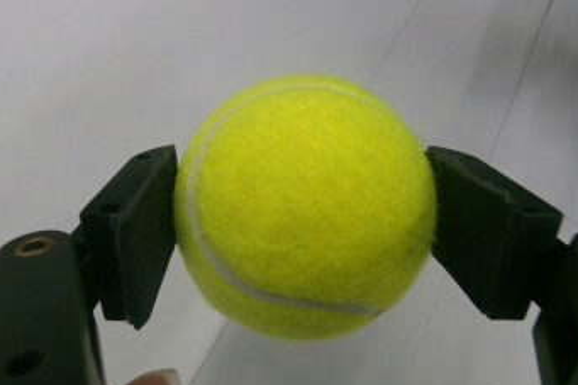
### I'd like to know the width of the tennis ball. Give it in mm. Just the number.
66

